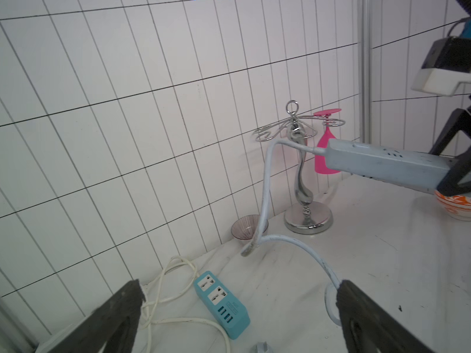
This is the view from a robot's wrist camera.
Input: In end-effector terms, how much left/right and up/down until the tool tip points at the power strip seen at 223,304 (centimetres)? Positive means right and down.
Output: -2.2, 30.6
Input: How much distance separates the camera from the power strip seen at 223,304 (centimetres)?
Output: 40.0
